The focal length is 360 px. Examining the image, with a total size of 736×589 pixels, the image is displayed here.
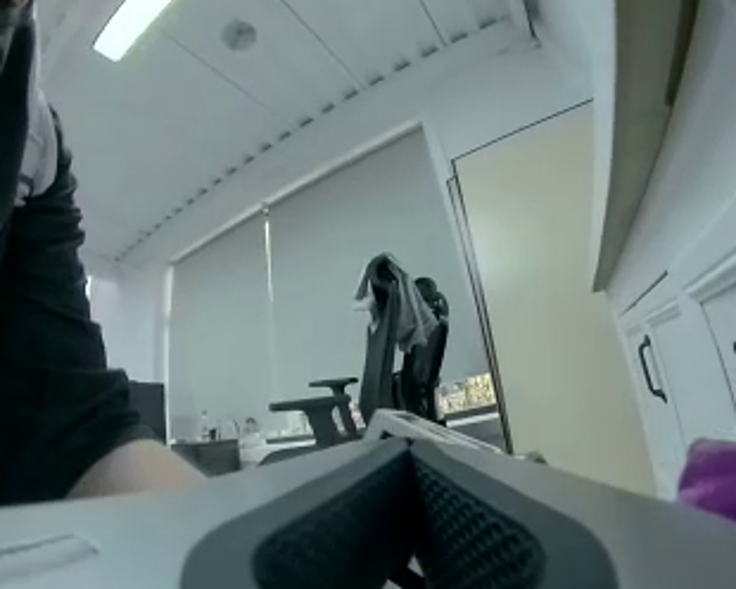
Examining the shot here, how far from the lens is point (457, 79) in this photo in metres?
2.37

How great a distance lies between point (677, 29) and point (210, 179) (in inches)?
154.03

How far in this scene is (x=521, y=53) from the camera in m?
2.10

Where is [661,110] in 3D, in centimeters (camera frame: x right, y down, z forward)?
(23.0, -14.5, 20.6)

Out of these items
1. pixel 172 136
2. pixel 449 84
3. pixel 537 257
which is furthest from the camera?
pixel 172 136

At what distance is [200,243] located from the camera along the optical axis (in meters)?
3.90

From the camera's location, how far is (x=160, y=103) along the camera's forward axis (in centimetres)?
243.5

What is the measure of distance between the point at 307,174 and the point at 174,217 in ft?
6.40

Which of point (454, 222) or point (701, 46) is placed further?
point (454, 222)

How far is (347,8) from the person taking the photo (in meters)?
1.96

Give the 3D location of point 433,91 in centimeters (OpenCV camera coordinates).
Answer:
(46.6, -154.8, 245.5)

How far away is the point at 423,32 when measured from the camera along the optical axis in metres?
2.19

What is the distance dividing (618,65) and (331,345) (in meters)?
2.73

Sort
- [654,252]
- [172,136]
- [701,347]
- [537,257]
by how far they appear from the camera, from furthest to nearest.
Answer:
[172,136] > [537,257] > [654,252] > [701,347]

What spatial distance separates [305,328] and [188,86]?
208.7 cm

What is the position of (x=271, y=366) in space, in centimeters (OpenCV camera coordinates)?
(-83.5, 62.6, 310.4)

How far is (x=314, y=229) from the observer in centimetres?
308.5

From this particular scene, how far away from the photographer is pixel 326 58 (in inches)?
92.00

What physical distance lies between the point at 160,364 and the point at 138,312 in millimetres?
798

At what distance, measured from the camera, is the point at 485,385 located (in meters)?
2.14

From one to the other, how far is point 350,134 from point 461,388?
216.0 centimetres

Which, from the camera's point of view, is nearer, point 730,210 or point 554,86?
point 730,210
